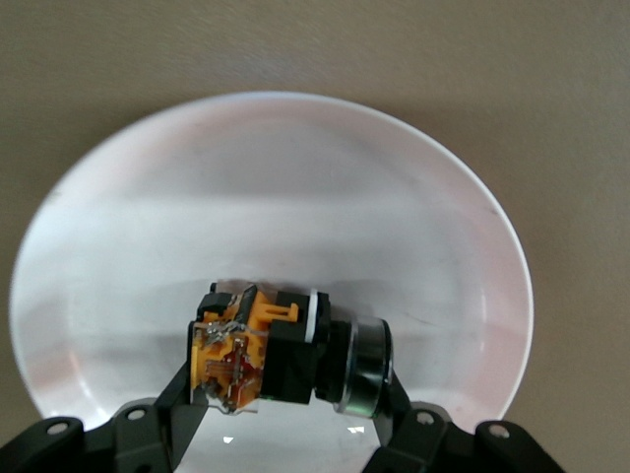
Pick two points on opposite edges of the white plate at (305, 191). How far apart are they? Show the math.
True span ≈ 16.9 cm
Edge pixels: (18, 259), (525, 261)
Span in the image = √((525 − 18)² + (261 − 259)²) = 507 px
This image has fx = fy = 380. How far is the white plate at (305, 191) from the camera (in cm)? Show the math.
Distance from the camera = focal length × true span ÷ span in the image = 380 × 16.9 ÷ 507 = 12.7 cm
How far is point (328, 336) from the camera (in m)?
0.124
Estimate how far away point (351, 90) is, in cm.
12.4
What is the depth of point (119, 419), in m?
0.110
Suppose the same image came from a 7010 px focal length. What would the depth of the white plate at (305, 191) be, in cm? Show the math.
Distance from the camera = focal length × true span ÷ span in the image = 7010 × 16.9 ÷ 507 = 233.7 cm
